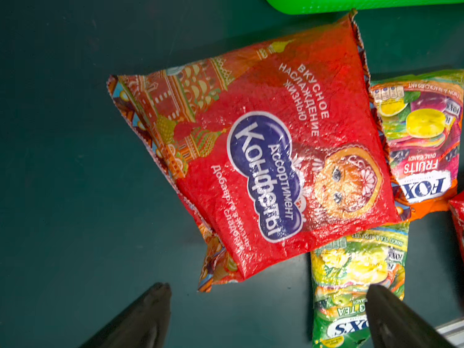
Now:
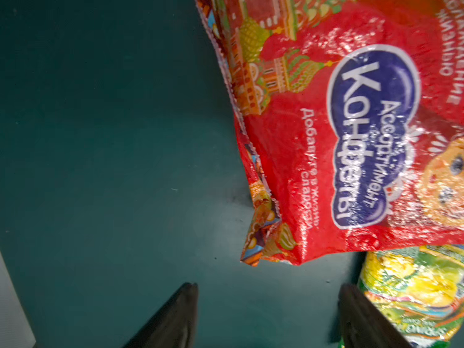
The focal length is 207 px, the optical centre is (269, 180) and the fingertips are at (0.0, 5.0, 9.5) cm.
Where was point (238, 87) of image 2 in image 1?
[165, 160]
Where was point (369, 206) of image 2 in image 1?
[290, 219]
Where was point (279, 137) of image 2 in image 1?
[201, 189]
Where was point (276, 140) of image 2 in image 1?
[200, 192]
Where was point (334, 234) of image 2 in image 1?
[268, 248]
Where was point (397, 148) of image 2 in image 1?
[291, 174]
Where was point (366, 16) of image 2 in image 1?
[238, 97]
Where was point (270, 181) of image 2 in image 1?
[208, 221]
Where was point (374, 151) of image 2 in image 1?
[277, 179]
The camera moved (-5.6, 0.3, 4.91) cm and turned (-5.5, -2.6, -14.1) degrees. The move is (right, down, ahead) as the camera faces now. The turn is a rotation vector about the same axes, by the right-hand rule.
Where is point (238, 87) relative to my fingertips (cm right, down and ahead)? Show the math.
In image 1: (165, 160)
Lens distortion: small
Corrected for the turn = (165, 160) rotated by (5.5, 2.6, 14.1) degrees = (185, 117)
Parallax in x = 185 − 238 = -53 px
Pixels from centre = 185 − 269 = -84 px
Depth = (focal length × move right − pixels from centre × move ahead) / parallax = (207 × (-5.6) − (-84) × 4.91) / (-53) = (-1159.2 − (-412.44)) / (-53) = -746.76 / (-53) = 14.1 cm
Right of the camera ≈ -2.1 cm
Down from the camera ≈ -5.9 cm
Offset = (right, down, depth) − fingertips = (-2.1, -5.9, 14.1) − (0.0, 5.0, 9.5) = (-2.1, -10.9, 4.6) cm
Between the fingers? no
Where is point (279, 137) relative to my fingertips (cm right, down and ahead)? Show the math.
In image 1: (201, 189)
Lens distortion: small
Corrected for the turn = (201, 189) rotated by (5.5, 2.6, 14.1) degrees = (213, 154)
Parallax in x = 213 − 279 = -66 px
Pixels from centre = 213 − 269 = -56 px
Depth = (focal length × move right − pixels from centre × move ahead) / parallax = (207 × (-5.6) − (-56) × 4.91) / (-66) = (-1159.2 − (-274.96)) / (-66) = -884.24 / (-66) = 13.4 cm
Right of the camera ≈ 0.7 cm
Down from the camera ≈ -2.6 cm
Offset = (right, down, depth) − fingertips = (0.7, -2.6, 13.4) − (0.0, 5.0, 9.5) = (0.7, -7.6, 3.9) cm
Between the fingers? no
